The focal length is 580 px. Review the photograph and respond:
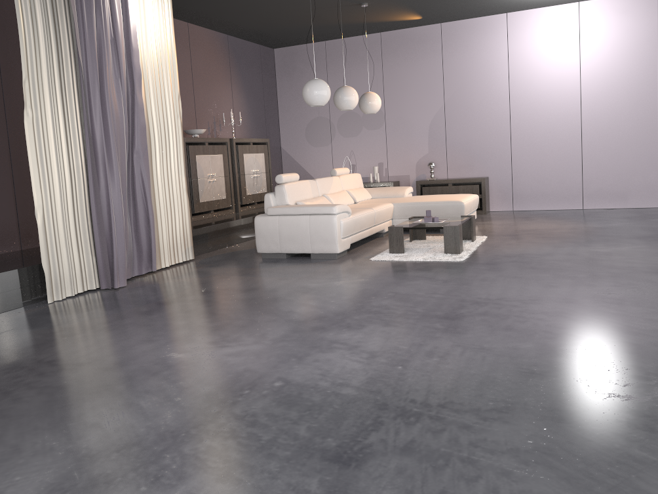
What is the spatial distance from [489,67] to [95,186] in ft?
21.0

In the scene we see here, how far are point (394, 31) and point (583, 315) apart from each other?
7.11 m

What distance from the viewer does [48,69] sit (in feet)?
14.7

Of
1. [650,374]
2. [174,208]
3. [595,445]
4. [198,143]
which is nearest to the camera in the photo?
[595,445]

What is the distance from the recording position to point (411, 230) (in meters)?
6.45

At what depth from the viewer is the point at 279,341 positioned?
324 centimetres

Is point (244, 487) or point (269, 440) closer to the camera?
point (244, 487)

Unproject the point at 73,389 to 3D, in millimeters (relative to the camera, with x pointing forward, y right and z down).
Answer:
(2727, -1184, 658)

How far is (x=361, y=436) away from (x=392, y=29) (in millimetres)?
8286

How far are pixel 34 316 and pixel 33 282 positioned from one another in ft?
1.72

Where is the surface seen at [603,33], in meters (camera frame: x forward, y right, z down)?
(8.13, 3.92, -3.04)

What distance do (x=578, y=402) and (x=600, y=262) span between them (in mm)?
2894

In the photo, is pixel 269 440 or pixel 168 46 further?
pixel 168 46

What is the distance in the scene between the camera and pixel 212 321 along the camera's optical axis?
3755 mm

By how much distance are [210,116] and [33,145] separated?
13.9 feet

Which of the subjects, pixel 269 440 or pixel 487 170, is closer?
pixel 269 440

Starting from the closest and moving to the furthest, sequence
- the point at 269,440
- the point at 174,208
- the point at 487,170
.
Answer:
the point at 269,440, the point at 174,208, the point at 487,170

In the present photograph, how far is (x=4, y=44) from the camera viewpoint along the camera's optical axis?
542 cm

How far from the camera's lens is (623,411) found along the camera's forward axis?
2156 millimetres

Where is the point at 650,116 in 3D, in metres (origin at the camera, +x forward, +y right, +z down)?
(8.09, 4.52, -1.83)

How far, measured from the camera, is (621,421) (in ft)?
6.82

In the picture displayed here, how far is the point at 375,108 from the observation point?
25.1ft

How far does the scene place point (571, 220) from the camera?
296 inches
